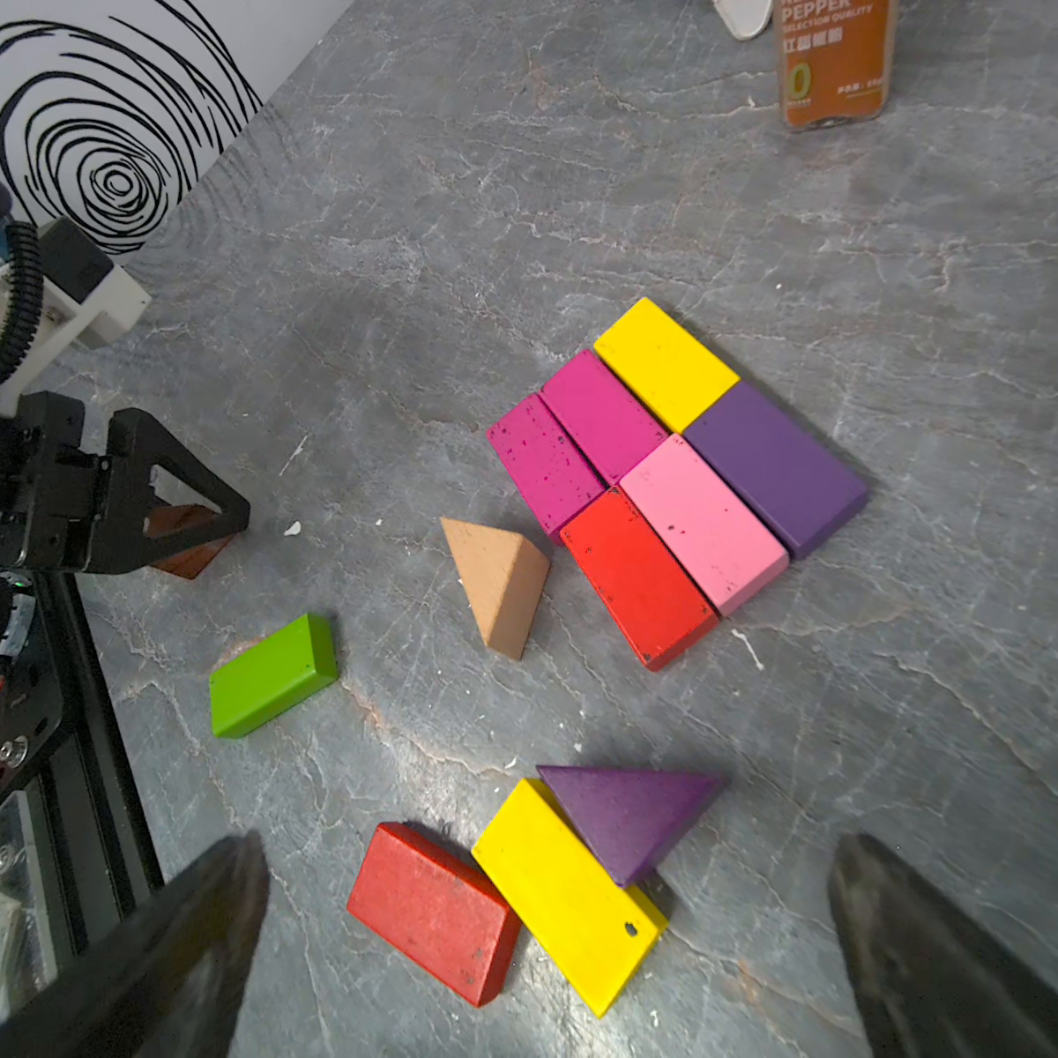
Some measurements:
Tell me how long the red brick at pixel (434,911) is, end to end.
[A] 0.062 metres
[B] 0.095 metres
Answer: A
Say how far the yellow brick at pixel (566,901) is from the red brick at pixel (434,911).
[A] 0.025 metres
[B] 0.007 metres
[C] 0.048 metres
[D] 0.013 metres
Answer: C
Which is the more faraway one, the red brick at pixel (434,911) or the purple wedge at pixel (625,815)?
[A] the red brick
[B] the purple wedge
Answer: A
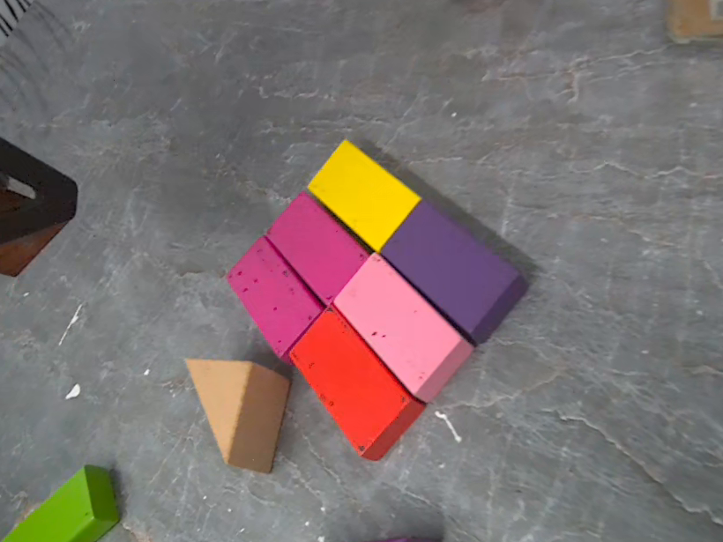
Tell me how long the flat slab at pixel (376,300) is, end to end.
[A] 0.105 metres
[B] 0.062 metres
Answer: B
